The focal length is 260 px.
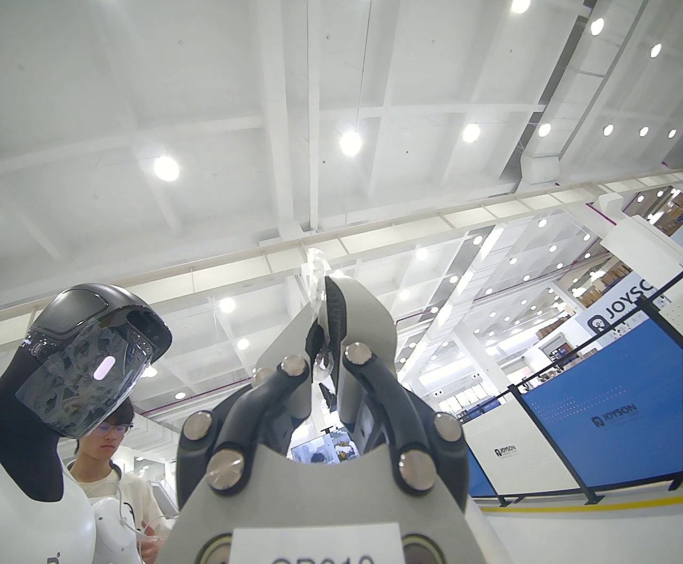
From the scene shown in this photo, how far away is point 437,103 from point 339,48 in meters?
1.817

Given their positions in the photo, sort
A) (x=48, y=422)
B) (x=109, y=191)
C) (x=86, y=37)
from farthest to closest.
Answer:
1. (x=109, y=191)
2. (x=86, y=37)
3. (x=48, y=422)

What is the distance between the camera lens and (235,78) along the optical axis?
10.564ft

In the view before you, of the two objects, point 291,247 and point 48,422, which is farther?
point 291,247

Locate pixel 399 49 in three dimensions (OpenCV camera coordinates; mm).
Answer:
(963, -3333, 3379)

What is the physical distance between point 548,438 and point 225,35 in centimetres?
533.3

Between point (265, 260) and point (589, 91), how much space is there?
6.769 metres

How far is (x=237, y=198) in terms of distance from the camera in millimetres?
4255

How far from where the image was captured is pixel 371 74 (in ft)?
11.686

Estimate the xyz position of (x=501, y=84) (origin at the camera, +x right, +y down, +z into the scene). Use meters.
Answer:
(2.904, -3.449, 4.032)

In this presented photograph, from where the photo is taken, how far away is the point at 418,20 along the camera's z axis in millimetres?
3154

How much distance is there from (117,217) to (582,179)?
9.535 meters

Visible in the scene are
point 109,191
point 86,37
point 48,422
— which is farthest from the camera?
point 109,191

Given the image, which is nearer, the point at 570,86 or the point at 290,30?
the point at 290,30

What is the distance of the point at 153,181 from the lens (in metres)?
3.701

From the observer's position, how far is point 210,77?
314.8 cm

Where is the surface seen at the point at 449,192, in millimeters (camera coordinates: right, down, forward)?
(2432, -1912, 5206)

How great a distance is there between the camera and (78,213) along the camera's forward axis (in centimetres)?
371.4

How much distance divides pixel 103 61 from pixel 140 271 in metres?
2.927

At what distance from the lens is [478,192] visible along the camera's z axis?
17.470ft

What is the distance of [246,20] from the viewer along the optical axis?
2.840m

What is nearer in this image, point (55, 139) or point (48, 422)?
point (48, 422)

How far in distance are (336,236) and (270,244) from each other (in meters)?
1.149
